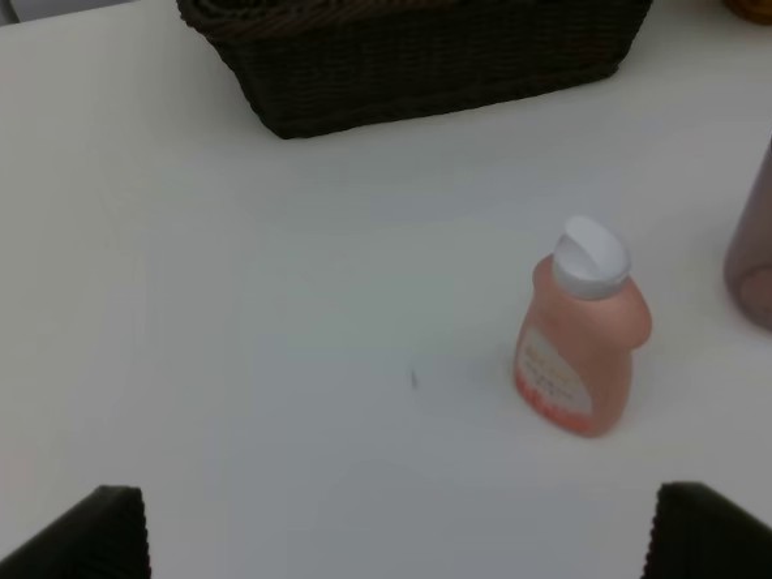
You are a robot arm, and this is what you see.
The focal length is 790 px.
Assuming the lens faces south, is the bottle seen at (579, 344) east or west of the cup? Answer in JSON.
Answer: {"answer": "east"}
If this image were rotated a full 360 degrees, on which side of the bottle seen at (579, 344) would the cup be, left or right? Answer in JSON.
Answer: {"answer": "right"}
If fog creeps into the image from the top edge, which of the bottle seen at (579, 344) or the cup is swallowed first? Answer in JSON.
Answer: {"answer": "the cup"}
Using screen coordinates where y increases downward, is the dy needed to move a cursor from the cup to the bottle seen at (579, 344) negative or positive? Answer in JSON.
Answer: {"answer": "positive"}
